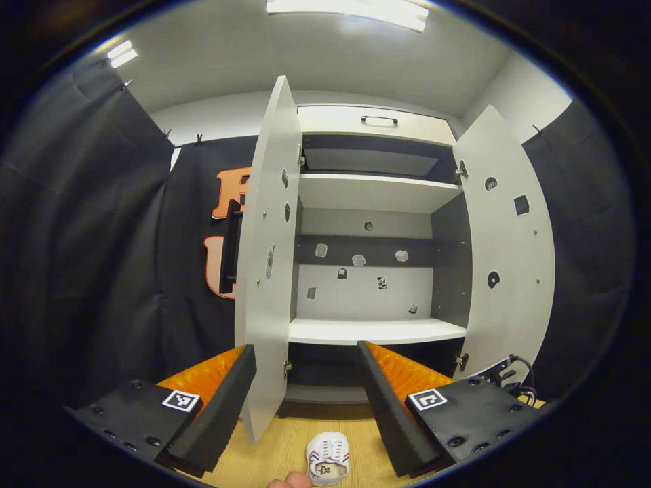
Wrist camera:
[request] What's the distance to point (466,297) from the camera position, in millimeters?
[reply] Approx. 495 millimeters.
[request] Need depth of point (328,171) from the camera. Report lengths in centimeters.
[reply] Approx. 78.5 centimeters.
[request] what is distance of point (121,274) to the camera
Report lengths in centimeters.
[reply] Approx. 51.6 centimeters.
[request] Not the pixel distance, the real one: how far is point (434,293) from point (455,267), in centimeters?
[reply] Approx. 17.1 centimeters.
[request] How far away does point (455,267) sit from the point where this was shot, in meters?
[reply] Approx. 0.577 meters.
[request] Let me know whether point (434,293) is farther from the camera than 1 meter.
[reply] No.
